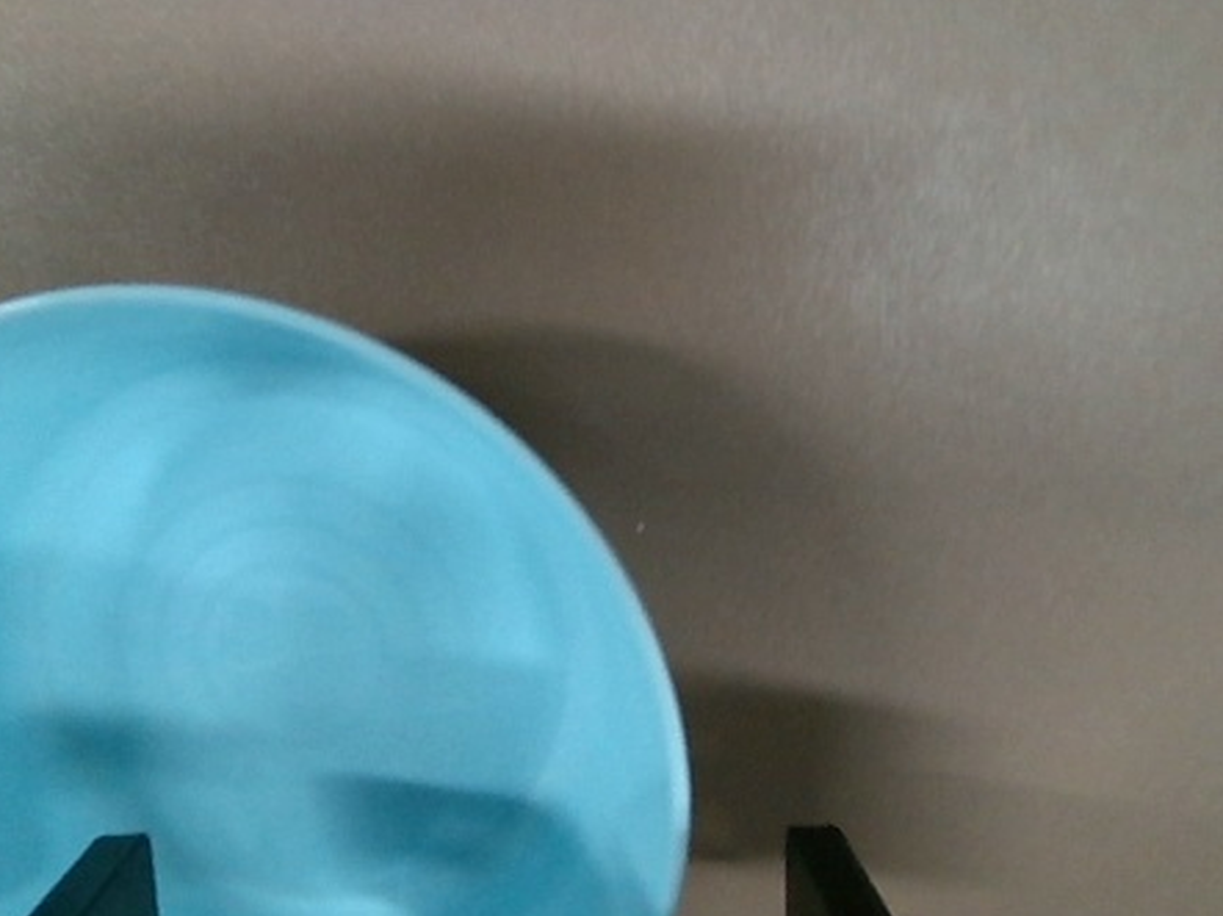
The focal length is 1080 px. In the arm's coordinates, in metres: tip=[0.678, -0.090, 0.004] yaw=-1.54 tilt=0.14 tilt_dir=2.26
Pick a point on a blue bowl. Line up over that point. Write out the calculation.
Blue bowl: at (195, 682)
Where the gripper would land: (479, 836)
Gap right in the picture ≈ -0.046 m
Gap up in the picture ≈ 0.023 m
Picture right, in the arm's axes = (cos(yaw), sin(yaw)) = (cos(-1.54), sin(-1.54)) = (0.031, -1.000)
Picture up, in the arm's axes = (-sin(yaw), cos(yaw)) = (1.000, 0.031)
Move = gap right × picture right + gap up × picture up = -0.046 × (0.031, -1.000) + 0.023 × (1.000, 0.031) = (0.022, 0.047) m
Goal = tip + move = (0.678, -0.090) + (0.022, 0.047) = (0.700, -0.043) m
Distance to move = √(0.022² + 0.047²) = 0.052 m
Lined up to begin with (within 0.02 m)? 0.052 ≥ 0.02, so no
